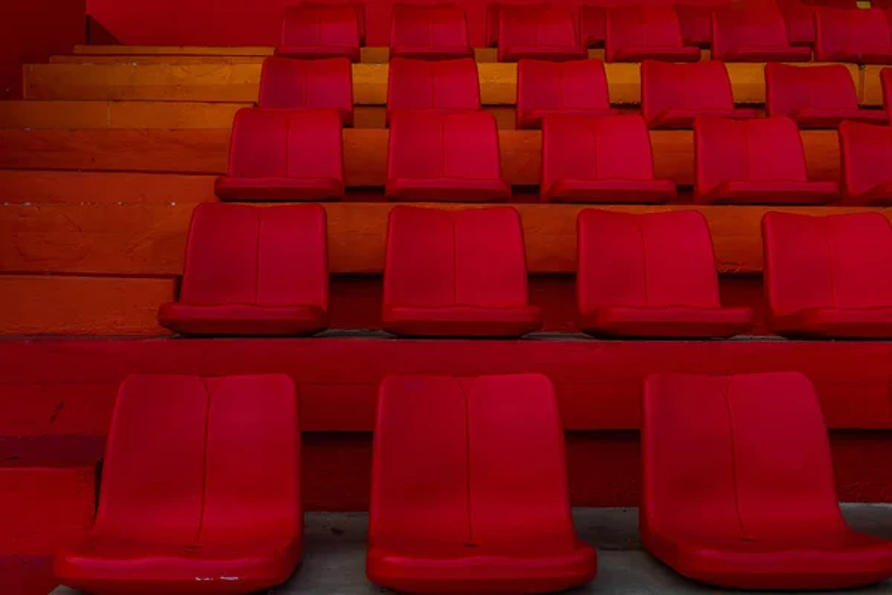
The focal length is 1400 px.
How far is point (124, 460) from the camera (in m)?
2.85
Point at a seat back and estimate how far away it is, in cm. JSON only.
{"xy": [736, 457], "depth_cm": 294.2}
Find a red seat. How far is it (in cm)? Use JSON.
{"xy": [651, 277], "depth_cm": 353.2}
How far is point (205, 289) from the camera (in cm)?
346.3
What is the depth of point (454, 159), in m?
4.16
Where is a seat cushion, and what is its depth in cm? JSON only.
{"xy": [668, 322], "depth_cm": 324.5}
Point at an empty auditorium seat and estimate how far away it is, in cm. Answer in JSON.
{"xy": [473, 490], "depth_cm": 288.0}
